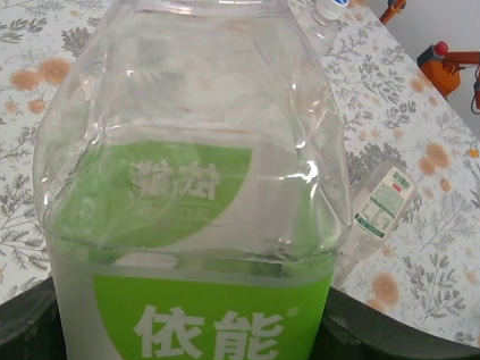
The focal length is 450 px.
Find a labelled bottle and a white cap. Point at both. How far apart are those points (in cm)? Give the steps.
Labelled bottle: pixel (318, 18), depth ≈ 52.9 cm
White cap: pixel (333, 1), depth ≈ 50.3 cm
Gap in the image plane ≈ 1.3 cm
Depth gap = 52.9 − 50.3 = 2.6 cm
Total distance = √(gap in the image plane² + depth gap²) = √(1.3² + 2.6²) = 2.9 cm
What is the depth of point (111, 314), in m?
0.079
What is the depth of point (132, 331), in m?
0.080
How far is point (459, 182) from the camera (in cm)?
69.6
